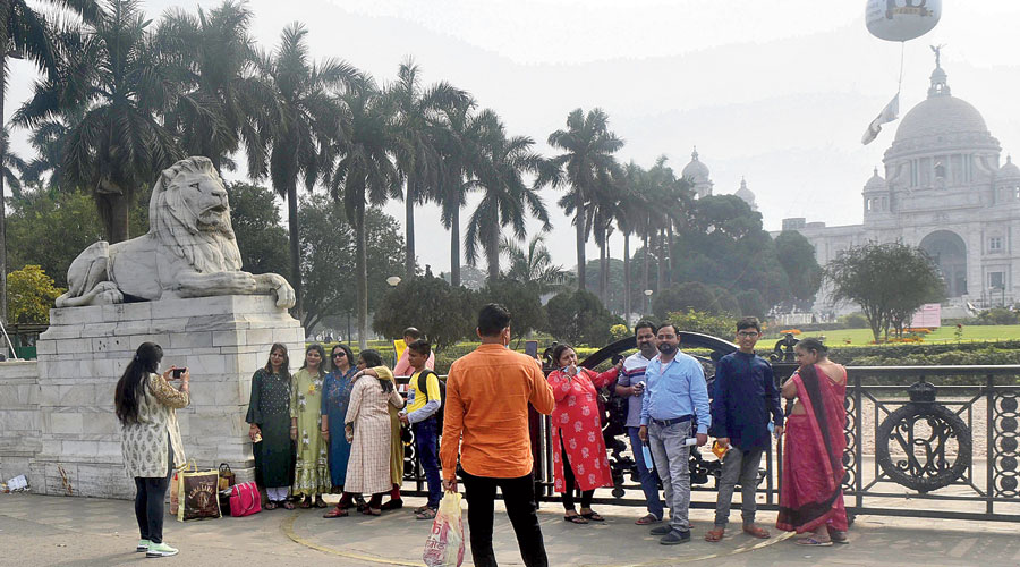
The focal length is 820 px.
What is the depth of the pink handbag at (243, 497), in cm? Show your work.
Opposite edges: (245, 482), (245, 516)
Real size ~ 30.4 cm
Apparent size = 516 - 482 = 34 px
Distance from the camera = focal length * real size / apparent size = 820 * 30.4 / 34 = 733.2 cm
